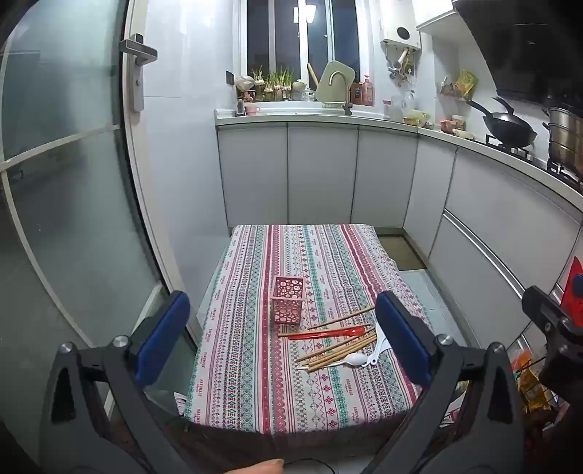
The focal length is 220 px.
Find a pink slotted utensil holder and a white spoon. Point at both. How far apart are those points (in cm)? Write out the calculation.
Pink slotted utensil holder: pixel (290, 292), depth ≈ 55.6 cm
White spoon: pixel (355, 359), depth ≈ 42.1 cm
Offset across the image ≈ 19.4 cm
Depth offset = 55.6 − 42.1 = 13.5 cm
Distance = √(offset across the image² + depth offset²) = √(19.4² + 13.5²) = 23.6 cm
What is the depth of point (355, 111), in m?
1.55
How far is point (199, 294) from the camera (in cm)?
94.3
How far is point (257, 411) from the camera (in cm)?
32.1
